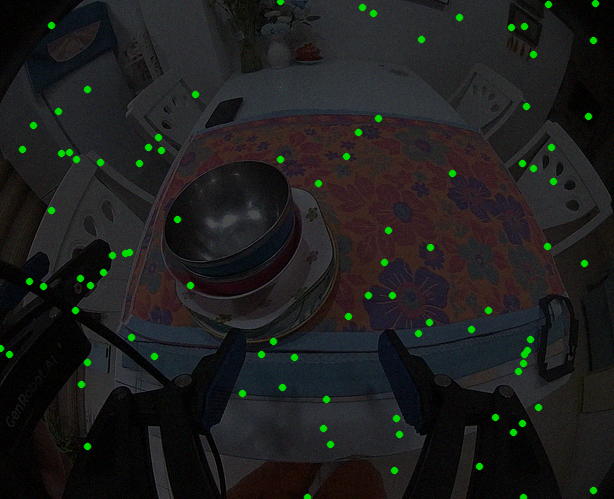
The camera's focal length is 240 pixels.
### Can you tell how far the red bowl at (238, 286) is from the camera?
The camera is 18.9 centimeters from the red bowl at (238, 286).

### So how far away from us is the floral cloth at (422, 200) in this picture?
Close to 33.4 centimeters.

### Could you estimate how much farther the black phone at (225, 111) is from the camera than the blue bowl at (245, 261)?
The gap is 33.8 centimeters.

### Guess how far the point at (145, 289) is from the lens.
I'd estimate 29.0 centimeters.

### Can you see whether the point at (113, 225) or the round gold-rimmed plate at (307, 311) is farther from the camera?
The point at (113, 225) is the more distant one.

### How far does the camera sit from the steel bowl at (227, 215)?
Approximately 21.5 centimeters.

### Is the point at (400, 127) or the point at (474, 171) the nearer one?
The point at (474, 171) is closer.

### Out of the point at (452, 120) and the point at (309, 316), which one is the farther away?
The point at (452, 120) sits farther back.

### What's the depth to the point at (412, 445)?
Roughly 20.5 centimeters.

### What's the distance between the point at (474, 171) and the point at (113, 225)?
About 76.7 centimeters apart.

